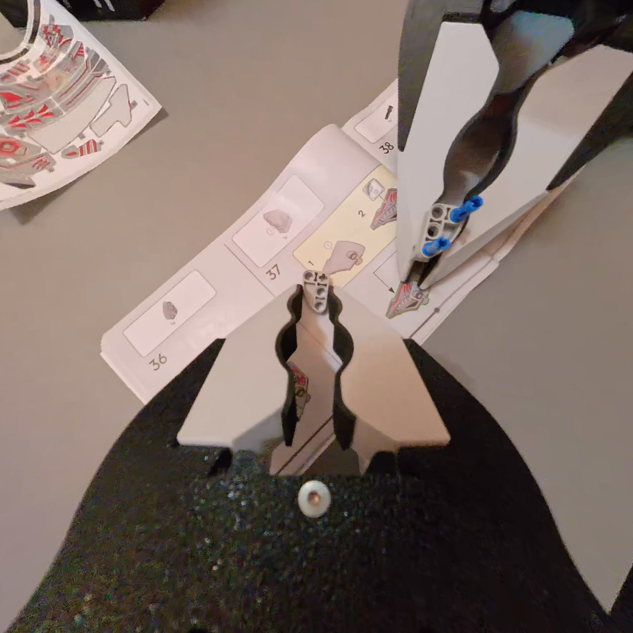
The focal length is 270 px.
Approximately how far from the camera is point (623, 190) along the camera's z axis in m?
0.165

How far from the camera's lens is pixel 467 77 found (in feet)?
0.325

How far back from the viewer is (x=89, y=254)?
0.160 m

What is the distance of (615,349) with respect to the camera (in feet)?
0.491

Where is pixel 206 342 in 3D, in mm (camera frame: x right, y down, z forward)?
(-63, 15, 152)

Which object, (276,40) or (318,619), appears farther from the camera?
(276,40)

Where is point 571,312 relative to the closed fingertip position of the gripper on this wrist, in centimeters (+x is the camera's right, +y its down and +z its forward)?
(14.7, 1.2, 0.1)

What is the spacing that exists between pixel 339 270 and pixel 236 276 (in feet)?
0.201

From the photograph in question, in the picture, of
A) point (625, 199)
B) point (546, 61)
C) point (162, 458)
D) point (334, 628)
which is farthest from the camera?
point (625, 199)

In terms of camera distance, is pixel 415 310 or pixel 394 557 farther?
pixel 415 310

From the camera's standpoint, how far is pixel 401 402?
7.3 centimetres

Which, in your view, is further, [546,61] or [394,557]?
[546,61]

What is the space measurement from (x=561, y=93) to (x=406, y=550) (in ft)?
0.475

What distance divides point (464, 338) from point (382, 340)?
0.270 ft

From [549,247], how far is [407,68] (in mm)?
131

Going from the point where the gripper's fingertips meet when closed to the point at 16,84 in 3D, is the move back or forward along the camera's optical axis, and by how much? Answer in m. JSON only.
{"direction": "forward", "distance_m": 0.023}

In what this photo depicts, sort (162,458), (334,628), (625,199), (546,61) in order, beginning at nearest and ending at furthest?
(334,628) → (162,458) → (546,61) → (625,199)

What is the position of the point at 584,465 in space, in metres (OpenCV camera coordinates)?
(0.141, 0.079, 0.140)

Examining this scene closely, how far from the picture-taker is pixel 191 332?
0.153 m

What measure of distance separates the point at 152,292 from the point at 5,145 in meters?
0.131

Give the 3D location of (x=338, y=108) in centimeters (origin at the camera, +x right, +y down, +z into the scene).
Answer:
(1.4, -13.7, 17.5)

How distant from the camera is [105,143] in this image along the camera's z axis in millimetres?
171

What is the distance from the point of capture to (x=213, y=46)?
0.599 feet

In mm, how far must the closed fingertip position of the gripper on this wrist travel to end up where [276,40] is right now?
181

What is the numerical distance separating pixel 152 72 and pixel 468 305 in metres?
0.256

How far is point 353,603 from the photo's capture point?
39 millimetres

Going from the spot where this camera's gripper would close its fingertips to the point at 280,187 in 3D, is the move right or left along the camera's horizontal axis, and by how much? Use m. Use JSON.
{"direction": "left", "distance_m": 0.022}
